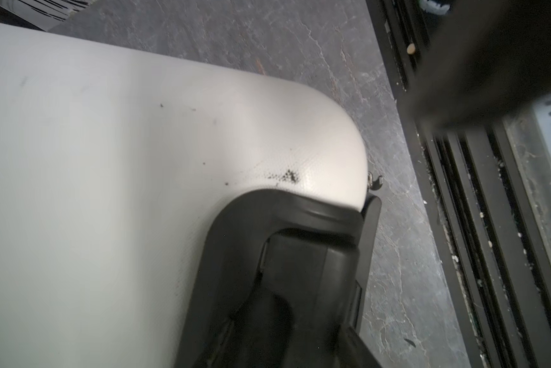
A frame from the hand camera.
Q: How far forward is the zippers seen at (374, 182), measured from the fingertips along where the gripper points? A rough figure will do.
A: 7 inches
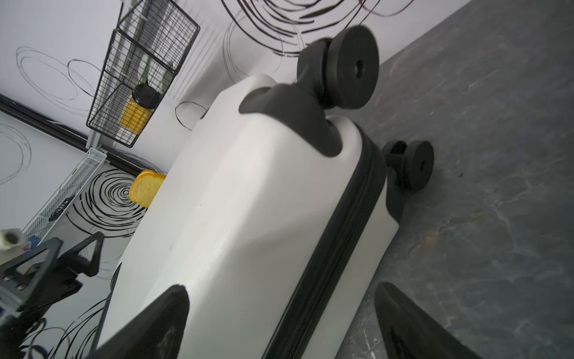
Q: How far forward is the zippers seen at (338, 224), measured from the fingertips along where the gripper points? A rough figure will do.
A: 3 inches
